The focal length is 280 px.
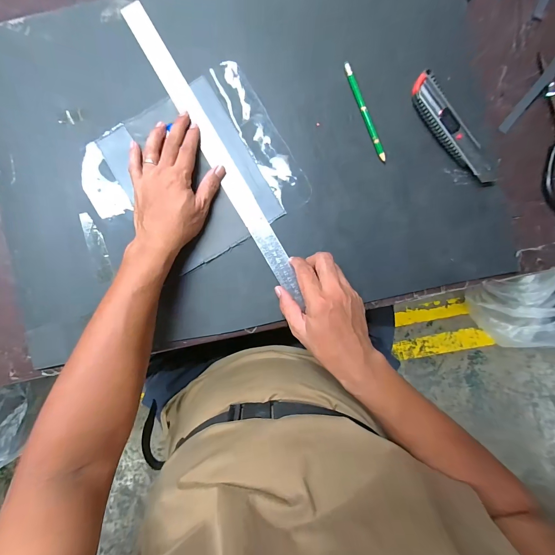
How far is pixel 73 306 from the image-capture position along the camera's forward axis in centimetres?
37.3

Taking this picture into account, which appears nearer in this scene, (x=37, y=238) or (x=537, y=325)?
(x=37, y=238)

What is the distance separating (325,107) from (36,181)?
1.347 feet

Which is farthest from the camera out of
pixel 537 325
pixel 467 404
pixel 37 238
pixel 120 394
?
pixel 467 404

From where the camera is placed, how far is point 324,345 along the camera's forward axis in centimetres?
31.3

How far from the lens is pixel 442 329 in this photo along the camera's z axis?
1.201 m

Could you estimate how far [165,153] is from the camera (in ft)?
1.149

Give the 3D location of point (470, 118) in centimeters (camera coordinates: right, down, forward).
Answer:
(25.4, -21.0, 38.4)

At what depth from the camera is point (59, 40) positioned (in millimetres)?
375

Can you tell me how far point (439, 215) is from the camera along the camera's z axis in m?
0.386

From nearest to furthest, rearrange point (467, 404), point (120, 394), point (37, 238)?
point (120, 394) → point (37, 238) → point (467, 404)

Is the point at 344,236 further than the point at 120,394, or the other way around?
the point at 344,236

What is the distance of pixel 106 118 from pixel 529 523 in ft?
2.163

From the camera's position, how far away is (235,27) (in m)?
0.386

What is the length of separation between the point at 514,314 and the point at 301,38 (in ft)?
3.603

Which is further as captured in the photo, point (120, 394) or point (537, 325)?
point (537, 325)

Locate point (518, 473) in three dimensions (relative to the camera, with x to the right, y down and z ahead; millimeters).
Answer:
(965, 789, 1165)

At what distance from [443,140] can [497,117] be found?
85 millimetres

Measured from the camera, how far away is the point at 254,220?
1.249 ft

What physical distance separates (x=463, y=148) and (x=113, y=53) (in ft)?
1.584

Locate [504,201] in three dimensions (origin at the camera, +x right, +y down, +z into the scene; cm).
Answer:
(29.7, -9.9, 38.4)

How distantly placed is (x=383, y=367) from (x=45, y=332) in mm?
442

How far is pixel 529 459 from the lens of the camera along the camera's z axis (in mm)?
1153
